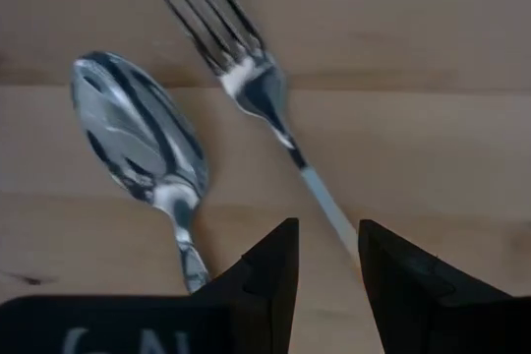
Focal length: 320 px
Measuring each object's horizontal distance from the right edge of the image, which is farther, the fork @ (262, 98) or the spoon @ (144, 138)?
the spoon
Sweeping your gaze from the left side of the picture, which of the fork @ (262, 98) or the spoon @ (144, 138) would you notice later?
the fork
